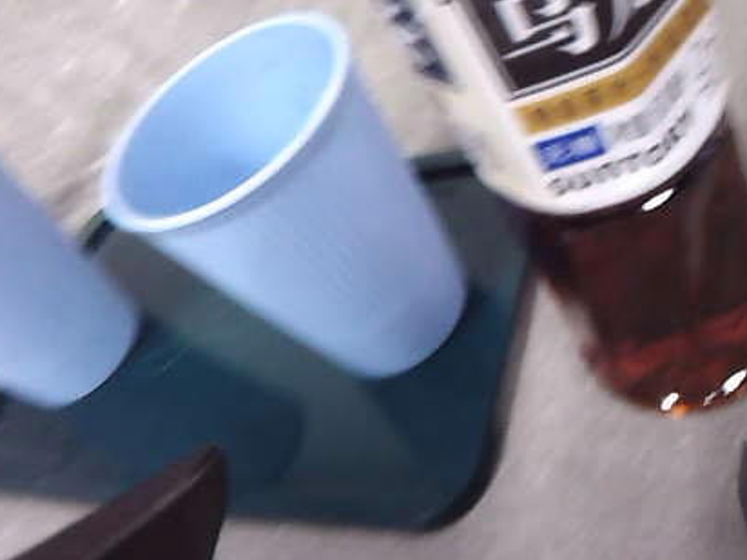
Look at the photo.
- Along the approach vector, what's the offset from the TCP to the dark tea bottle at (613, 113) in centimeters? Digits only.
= 5.3
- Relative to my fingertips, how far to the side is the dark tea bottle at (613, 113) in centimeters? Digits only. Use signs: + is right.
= +2.4
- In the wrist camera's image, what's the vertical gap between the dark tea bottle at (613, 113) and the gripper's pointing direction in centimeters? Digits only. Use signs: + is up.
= +4.4
